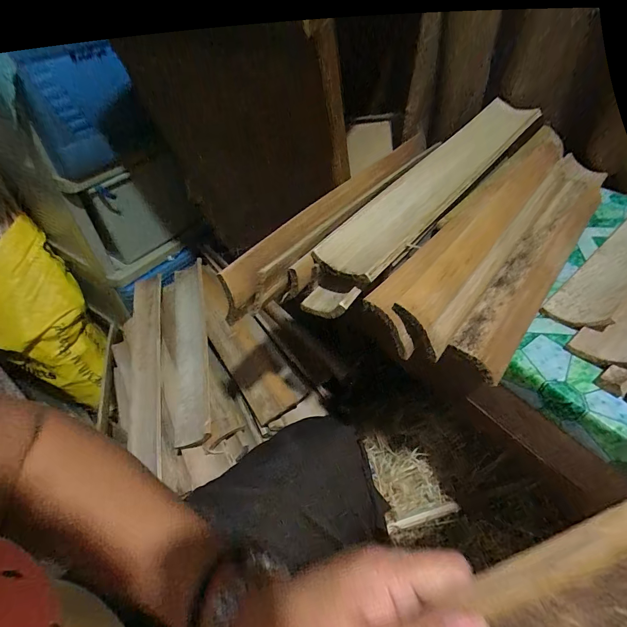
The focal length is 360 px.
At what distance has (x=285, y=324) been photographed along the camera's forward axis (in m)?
0.688

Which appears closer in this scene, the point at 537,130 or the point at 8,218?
the point at 537,130

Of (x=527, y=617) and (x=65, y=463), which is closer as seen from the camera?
(x=527, y=617)

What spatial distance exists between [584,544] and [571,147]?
0.697 meters

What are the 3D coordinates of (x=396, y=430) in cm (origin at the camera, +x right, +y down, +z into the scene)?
(16.2, 22.8, 70.9)

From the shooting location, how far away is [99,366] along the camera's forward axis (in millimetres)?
873

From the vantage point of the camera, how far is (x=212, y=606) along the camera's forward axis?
0.193 metres

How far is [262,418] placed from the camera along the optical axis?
0.588m

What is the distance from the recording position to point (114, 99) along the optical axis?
1.867 ft

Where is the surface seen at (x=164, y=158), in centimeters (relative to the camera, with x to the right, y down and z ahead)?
(-25.4, -26.5, 62.0)

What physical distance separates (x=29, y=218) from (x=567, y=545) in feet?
3.421

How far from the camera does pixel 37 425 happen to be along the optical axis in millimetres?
259

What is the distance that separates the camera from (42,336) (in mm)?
782

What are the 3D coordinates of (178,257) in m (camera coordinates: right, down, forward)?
(-0.307, -0.129, 0.831)

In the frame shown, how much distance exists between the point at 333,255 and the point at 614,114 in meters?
0.555

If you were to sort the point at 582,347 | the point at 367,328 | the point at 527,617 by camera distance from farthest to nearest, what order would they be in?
the point at 367,328
the point at 582,347
the point at 527,617

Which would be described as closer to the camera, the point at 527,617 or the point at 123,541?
the point at 527,617

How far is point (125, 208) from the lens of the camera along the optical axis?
2.353ft

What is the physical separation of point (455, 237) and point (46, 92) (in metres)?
0.653

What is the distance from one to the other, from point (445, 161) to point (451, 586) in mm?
461

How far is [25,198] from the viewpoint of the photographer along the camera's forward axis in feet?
2.546

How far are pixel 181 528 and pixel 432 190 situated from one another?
424 mm

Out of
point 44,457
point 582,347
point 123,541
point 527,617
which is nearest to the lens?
point 527,617
